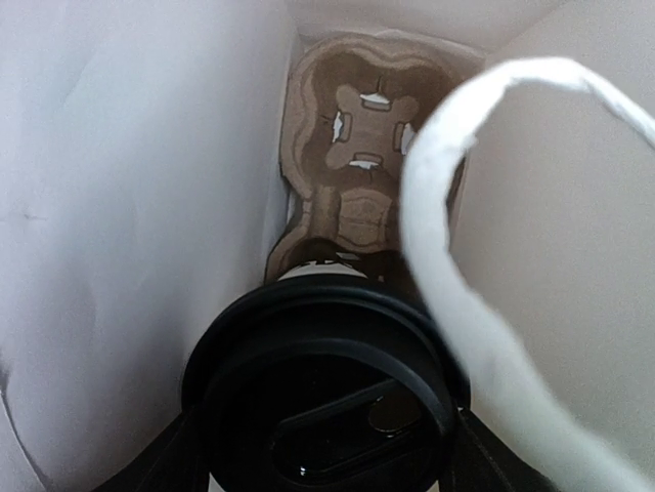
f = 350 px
Straight-line distance, the surface at column 378, row 453 to the surface at column 323, row 339: 35 millimetres.
The surface at column 323, row 339 sits 76 millimetres from the camera.
From where the picture was taken, the surface at column 445, row 352 is about 86 millimetres away.
The distance separating the surface at column 277, row 326 and the surface at column 320, row 446 is roughly 34 millimetres.
